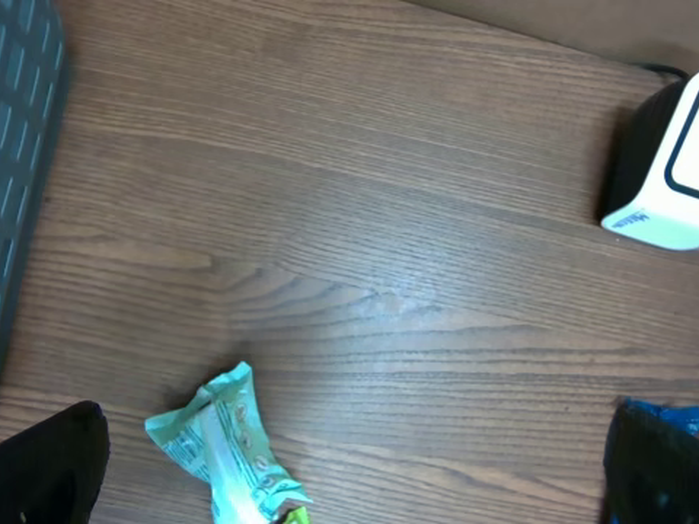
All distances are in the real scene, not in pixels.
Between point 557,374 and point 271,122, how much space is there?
315mm

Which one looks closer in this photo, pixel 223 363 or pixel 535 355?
pixel 223 363

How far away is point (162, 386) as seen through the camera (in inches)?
13.93

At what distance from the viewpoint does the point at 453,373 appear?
0.382 meters

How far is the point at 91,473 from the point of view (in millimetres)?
85

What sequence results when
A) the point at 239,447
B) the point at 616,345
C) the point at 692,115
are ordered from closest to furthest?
1. the point at 239,447
2. the point at 692,115
3. the point at 616,345

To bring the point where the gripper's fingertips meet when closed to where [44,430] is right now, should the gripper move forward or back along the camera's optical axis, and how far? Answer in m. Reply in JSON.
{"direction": "back", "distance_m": 0.019}

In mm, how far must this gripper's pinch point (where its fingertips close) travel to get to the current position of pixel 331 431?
287

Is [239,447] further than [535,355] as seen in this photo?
No

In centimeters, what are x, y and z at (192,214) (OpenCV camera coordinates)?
(-12.3, -3.7, 37.1)

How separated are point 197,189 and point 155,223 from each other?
0.041m

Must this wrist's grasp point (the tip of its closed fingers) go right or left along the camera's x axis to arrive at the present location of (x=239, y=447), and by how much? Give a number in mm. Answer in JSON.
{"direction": "left", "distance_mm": 73}

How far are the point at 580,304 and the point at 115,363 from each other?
37.7cm

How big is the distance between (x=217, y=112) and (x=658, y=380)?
0.435 metres

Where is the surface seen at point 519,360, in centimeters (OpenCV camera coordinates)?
(14.0, 8.1, 39.0)

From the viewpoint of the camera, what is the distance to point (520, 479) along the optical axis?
37.9 cm

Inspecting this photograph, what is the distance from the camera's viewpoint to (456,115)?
0.407 m

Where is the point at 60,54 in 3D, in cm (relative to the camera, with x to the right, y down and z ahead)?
(-21.7, -15.6, 35.2)

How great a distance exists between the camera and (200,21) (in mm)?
389

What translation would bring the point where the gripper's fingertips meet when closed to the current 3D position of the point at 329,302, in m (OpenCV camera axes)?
(-0.015, -0.002, 0.281)

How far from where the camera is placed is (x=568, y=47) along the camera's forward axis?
42.9 centimetres

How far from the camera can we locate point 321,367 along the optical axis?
14.55 inches

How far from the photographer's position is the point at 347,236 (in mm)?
384

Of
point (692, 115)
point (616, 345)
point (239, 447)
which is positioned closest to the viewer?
point (239, 447)

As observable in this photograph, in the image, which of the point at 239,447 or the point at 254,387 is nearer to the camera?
the point at 239,447

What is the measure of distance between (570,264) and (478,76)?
18.2 cm

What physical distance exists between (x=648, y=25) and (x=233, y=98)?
1.150ft
